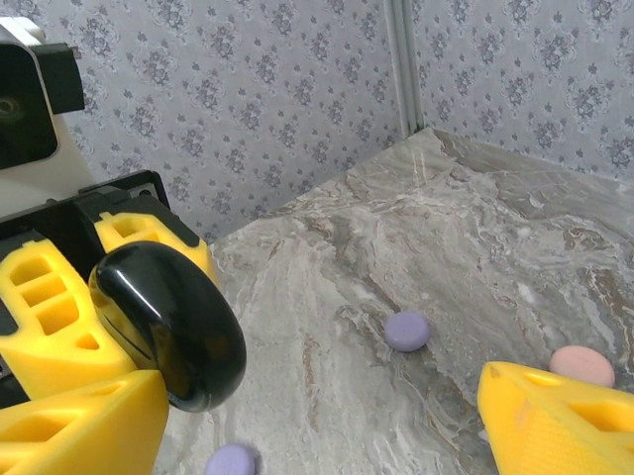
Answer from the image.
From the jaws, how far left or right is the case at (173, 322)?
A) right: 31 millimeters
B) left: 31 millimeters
B)
